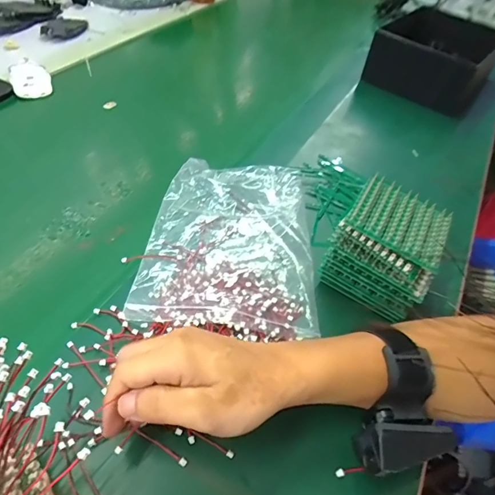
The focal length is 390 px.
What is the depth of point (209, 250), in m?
0.407
